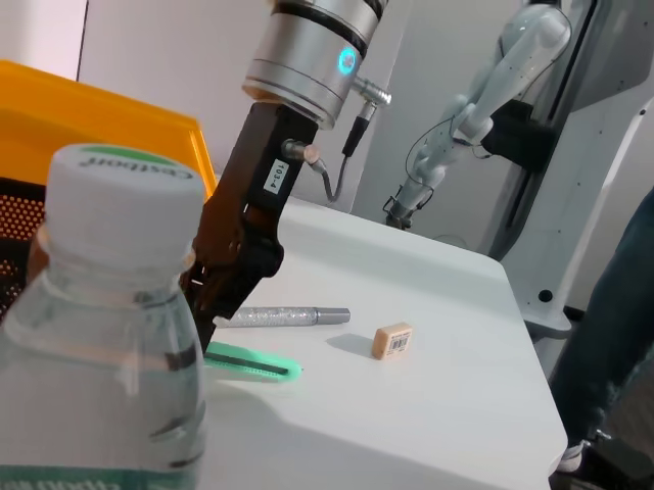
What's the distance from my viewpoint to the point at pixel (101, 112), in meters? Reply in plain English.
0.507 m, roughly.
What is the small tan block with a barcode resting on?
The white table
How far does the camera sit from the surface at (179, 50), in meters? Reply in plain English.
Depth: 0.816 m.
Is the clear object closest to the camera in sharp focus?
No, it looks somewhat blurry.
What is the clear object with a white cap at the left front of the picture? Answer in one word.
Bottle
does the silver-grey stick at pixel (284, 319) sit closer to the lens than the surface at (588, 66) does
Yes.
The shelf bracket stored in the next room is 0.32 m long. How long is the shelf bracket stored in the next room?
The shelf bracket is 0.32 m long.
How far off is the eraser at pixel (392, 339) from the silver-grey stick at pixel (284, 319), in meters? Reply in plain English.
That's roughly 0.082 m.
